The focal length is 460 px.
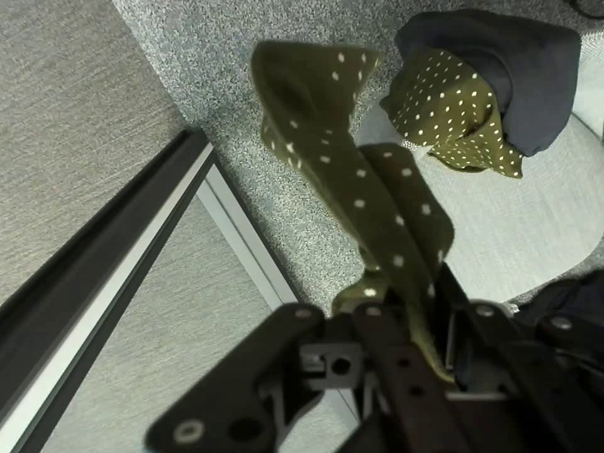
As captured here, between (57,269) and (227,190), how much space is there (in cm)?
71.1

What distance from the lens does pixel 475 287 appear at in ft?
2.931

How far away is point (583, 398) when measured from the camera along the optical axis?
0.084 metres

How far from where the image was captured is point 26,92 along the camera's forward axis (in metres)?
1.218

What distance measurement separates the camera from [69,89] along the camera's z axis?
1213 mm

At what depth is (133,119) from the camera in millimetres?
1246

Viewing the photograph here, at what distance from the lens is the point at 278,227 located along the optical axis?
1380mm

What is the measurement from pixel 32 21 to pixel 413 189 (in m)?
1.283

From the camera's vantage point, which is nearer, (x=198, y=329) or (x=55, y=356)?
(x=55, y=356)

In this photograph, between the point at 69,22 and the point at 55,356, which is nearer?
the point at 55,356

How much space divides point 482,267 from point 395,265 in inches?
31.54

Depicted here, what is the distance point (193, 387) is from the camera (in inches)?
3.80

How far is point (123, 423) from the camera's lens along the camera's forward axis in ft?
5.607

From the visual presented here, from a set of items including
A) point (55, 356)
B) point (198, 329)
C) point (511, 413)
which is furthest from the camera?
point (198, 329)

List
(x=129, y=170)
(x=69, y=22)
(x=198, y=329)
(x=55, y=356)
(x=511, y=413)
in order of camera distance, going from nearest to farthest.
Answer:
1. (x=511, y=413)
2. (x=55, y=356)
3. (x=69, y=22)
4. (x=129, y=170)
5. (x=198, y=329)

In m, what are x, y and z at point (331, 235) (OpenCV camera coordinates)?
(0.092, 0.028, 1.390)

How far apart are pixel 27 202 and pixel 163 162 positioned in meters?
0.576

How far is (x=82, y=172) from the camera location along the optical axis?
4.307 feet

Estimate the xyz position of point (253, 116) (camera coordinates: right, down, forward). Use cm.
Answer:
(-12.6, -29.3, 123.8)

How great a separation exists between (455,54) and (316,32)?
787 mm

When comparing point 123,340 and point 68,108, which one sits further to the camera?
point 123,340

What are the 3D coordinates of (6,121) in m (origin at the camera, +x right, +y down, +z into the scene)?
(-0.757, -0.270, 1.251)

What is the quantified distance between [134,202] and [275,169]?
555mm
